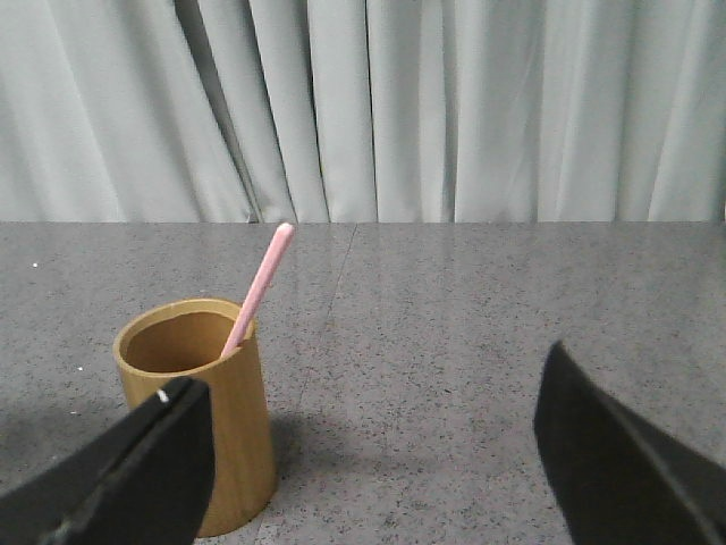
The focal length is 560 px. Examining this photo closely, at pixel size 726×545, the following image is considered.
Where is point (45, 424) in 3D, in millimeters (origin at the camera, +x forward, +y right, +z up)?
(463, -258, -135)

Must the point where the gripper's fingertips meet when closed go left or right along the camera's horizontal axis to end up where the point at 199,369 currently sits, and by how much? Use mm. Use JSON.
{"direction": "left", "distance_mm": 90}

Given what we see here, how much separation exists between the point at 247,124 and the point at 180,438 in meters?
0.697

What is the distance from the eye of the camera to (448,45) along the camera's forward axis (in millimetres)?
702

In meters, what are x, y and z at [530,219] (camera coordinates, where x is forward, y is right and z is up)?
(0.780, 0.238, 0.055)

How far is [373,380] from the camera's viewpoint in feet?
1.607

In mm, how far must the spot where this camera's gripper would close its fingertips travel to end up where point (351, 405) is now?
358

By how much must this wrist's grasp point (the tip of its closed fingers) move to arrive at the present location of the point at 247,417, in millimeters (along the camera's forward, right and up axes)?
(224, -71, -64)

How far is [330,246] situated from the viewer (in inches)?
29.06

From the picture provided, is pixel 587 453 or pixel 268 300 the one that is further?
pixel 268 300

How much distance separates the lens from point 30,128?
32.14 inches

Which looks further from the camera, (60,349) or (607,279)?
(607,279)

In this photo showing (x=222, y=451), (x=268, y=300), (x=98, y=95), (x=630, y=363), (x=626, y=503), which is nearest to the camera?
(x=626, y=503)

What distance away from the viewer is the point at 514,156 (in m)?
0.745

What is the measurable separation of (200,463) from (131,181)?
2.598ft

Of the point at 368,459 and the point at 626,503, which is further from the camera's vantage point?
the point at 368,459

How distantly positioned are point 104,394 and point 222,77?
42.6cm

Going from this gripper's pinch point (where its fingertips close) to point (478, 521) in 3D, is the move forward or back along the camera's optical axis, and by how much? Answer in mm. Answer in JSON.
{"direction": "forward", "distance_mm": 243}

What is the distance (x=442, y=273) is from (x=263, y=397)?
0.345 meters

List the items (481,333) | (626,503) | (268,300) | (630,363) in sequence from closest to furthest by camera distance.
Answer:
(626,503) < (630,363) < (481,333) < (268,300)

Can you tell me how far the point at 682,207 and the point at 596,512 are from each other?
767 millimetres

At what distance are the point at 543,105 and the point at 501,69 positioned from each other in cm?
7.4

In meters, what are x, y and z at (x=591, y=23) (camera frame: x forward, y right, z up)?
(0.642, 0.264, 0.269)

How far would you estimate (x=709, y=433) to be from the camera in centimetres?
41.7

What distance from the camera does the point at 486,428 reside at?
0.432 m

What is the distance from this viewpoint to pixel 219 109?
0.750 meters

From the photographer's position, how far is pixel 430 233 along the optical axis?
2.502 ft
